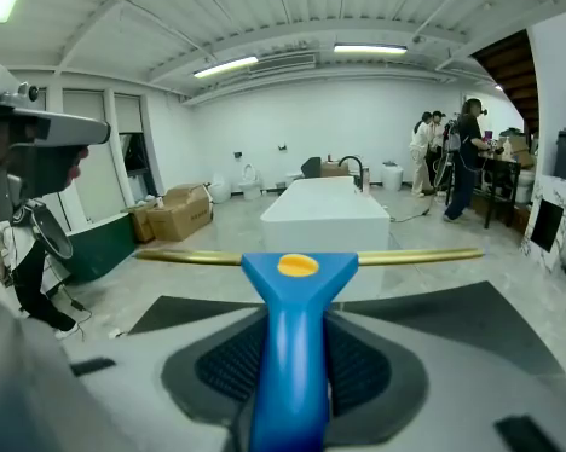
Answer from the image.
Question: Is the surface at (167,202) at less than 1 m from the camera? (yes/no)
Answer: no

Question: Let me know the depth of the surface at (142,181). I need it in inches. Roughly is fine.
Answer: 127 in or so.

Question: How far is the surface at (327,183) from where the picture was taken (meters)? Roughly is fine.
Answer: Around 1.96 m.

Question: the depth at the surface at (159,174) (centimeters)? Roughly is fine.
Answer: 322 cm, roughly.

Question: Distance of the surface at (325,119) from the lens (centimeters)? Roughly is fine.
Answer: About 353 cm.

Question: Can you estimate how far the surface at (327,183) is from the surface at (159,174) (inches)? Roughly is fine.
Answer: About 128 in.

